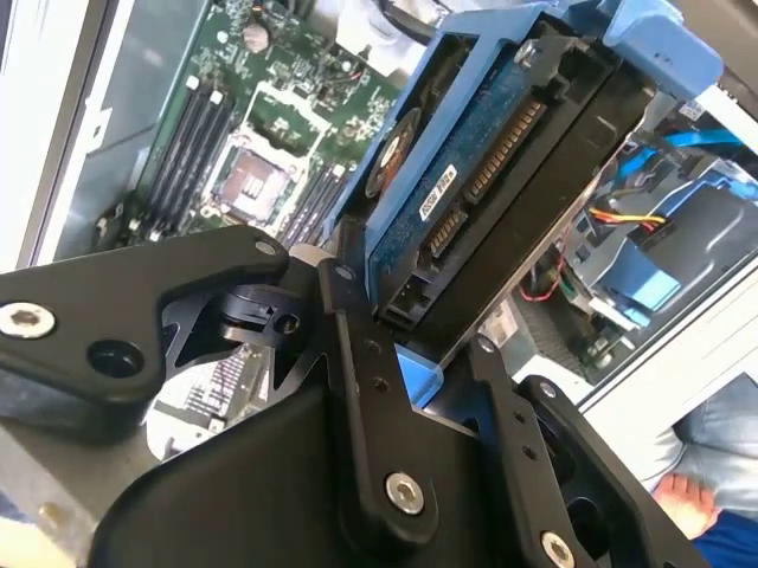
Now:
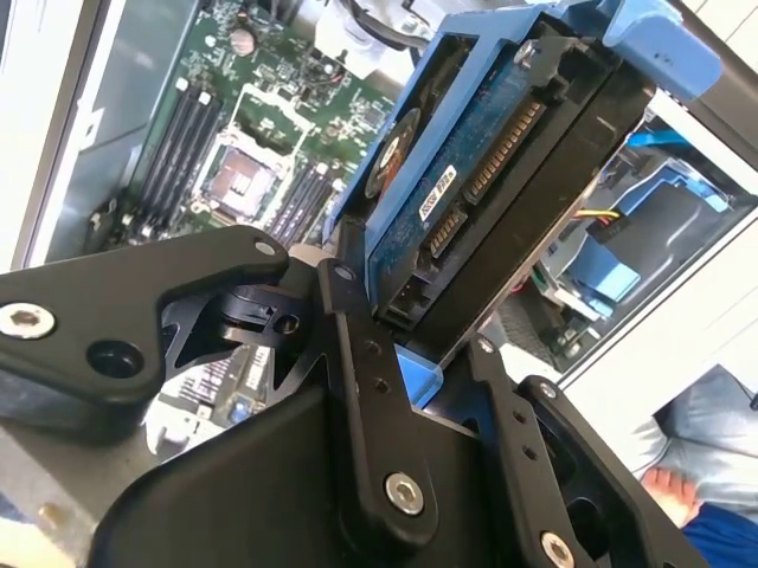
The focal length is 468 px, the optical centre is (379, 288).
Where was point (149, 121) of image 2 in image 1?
[158, 121]
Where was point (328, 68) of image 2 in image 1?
[346, 65]
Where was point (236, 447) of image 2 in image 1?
on the gripper
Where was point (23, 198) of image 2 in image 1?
[26, 204]
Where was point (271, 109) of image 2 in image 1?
[286, 108]
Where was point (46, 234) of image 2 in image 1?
[52, 242]
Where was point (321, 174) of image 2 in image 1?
[337, 176]
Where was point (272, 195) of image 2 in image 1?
[286, 199]
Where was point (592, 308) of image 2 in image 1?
[628, 317]
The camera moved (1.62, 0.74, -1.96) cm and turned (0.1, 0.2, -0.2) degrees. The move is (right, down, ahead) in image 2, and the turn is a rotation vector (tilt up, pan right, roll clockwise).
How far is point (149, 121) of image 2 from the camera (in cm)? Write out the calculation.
Same point in image 1: (158, 121)
Lens distortion: small
With the camera's turn undone = (158, 121) rotated by (-0.1, -0.2, 0.2) degrees = (157, 121)
Parallax in x = 157 - 149 = 8 px, too small to triangulate
Estimated depth ≈ 41.9 cm
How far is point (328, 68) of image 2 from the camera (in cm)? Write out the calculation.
Same point in image 1: (346, 65)
Lens distortion: small
With the camera's turn undone = (346, 65) rotated by (-0.1, -0.2, 0.2) degrees = (345, 66)
Parallax in x = 345 - 328 = 17 px
Pixels from centre = 345 - 379 = -34 px
Depth = (focal length · move right - pixels from centre · move ahead) / parallax = (468 · 1.62 - (-34) · (-1.96)) / 17 = (758.16 - 66.64) / 17 = 691.52 / 17 = 40.7 cm
